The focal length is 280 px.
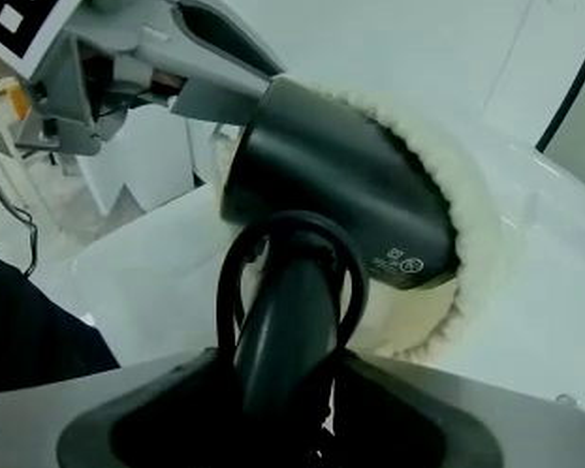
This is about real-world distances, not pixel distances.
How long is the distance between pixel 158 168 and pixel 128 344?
110.9cm

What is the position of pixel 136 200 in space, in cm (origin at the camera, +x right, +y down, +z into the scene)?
(-71.5, -14.8, 118.9)

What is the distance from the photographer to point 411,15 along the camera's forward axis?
0.363 m

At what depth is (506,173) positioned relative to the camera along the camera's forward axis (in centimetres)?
36.2

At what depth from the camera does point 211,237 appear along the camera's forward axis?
0.765 ft

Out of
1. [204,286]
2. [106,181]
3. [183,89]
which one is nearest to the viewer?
[183,89]

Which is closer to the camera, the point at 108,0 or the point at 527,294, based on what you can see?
the point at 108,0

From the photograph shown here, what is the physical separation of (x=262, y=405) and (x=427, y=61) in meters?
0.503

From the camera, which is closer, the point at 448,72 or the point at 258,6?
the point at 448,72

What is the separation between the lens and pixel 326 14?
45.9cm

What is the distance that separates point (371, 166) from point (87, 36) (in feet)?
0.421

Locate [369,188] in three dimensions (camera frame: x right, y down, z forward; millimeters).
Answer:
(33, -19, 118)

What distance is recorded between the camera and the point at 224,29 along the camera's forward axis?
0.149 metres

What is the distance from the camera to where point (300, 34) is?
0.528 m

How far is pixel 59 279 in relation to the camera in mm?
1035

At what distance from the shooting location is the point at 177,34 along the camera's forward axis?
0.113 m

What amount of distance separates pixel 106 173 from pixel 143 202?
0.686 feet

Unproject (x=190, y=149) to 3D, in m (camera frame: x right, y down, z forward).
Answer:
(-0.448, -0.372, 1.172)

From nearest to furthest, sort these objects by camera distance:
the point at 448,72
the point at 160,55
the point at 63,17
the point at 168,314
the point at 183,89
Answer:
the point at 63,17, the point at 160,55, the point at 183,89, the point at 168,314, the point at 448,72

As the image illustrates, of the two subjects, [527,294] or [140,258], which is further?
[527,294]

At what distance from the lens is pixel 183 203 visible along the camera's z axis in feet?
0.778

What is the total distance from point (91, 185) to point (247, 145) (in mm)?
1187

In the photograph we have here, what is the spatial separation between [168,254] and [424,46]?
1.552 feet
